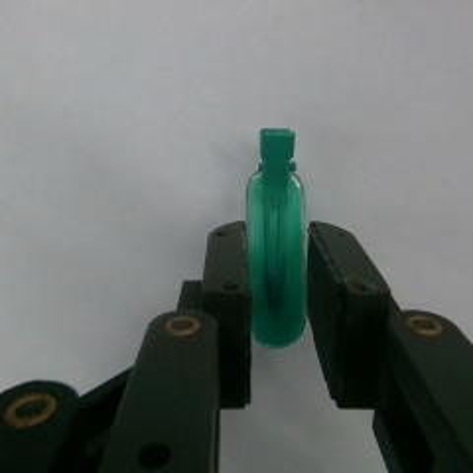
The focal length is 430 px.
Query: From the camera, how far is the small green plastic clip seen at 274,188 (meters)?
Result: 0.095
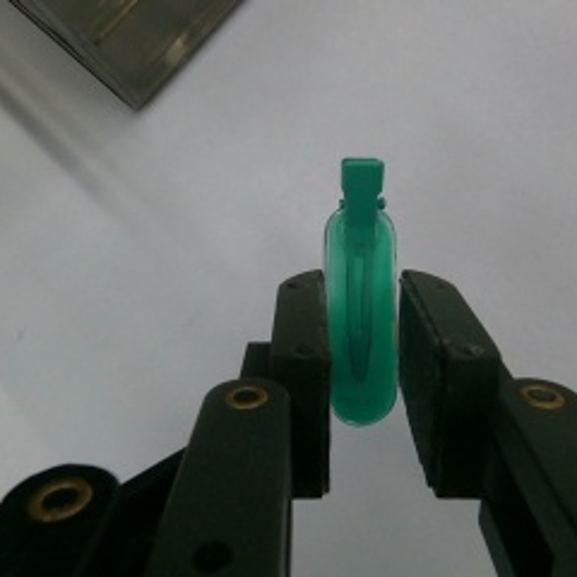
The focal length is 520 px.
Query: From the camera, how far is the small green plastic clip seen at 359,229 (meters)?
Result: 0.095
